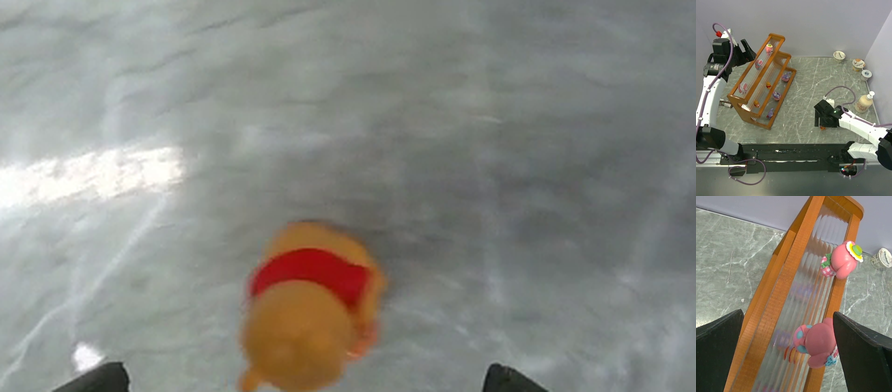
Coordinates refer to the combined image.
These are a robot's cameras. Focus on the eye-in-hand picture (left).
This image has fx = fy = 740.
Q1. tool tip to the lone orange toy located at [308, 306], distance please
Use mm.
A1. 18mm.

